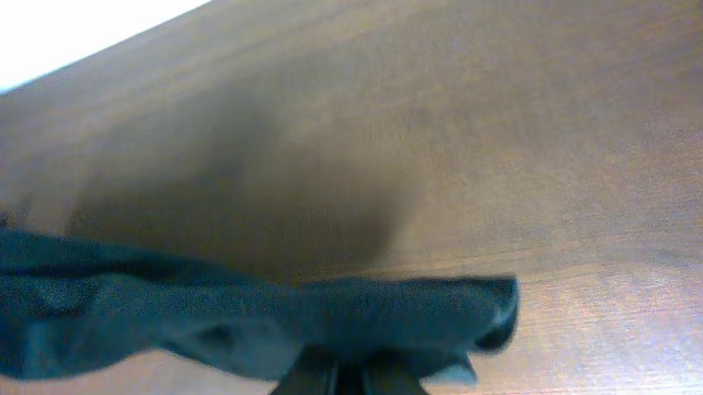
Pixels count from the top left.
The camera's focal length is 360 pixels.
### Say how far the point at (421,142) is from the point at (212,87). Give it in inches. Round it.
10 inches

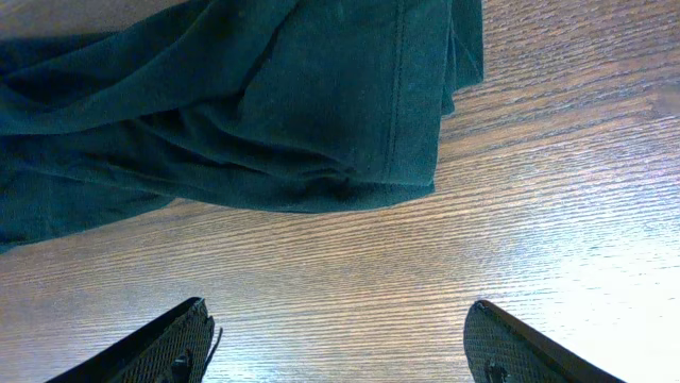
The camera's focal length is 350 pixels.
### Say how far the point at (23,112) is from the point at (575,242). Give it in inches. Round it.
13 inches

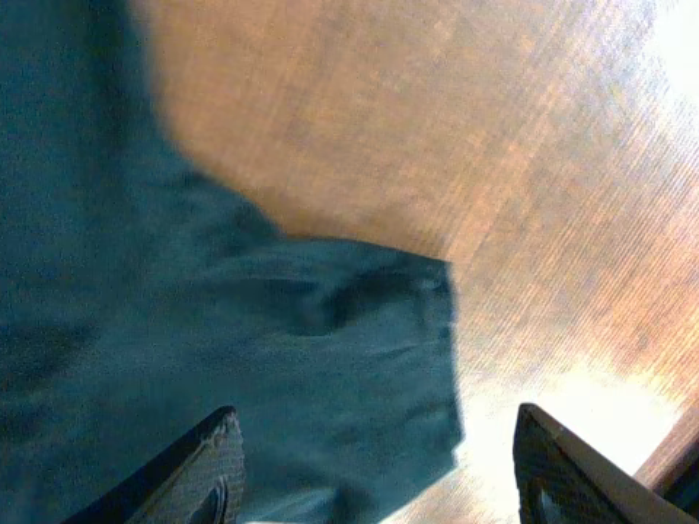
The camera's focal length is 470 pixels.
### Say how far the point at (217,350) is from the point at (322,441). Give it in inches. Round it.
2 inches

